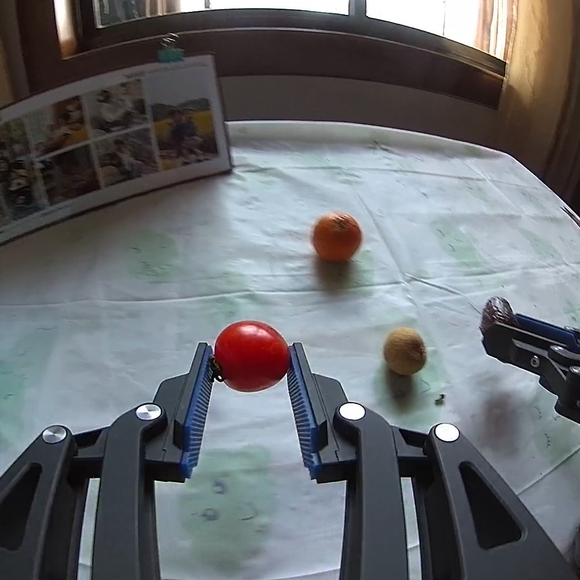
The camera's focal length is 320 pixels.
The depth of the red tomato located at (251, 355) is 105 mm.
A grasp on the red tomato located at (251, 355) requires a jaw opening of about 25 mm.
Between the red tomato located at (251, 355) and the pale yellow fruit located at (406, 355), the distance is 100 mm.
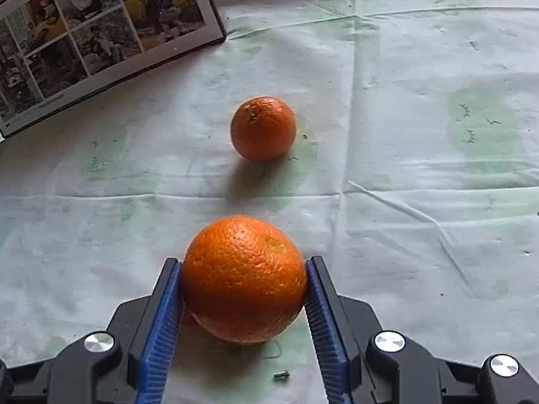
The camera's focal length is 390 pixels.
The depth of the orange located at (242, 272) is 108 mm.
A grasp on the orange located at (242, 272) requires a jaw opening of about 38 mm.
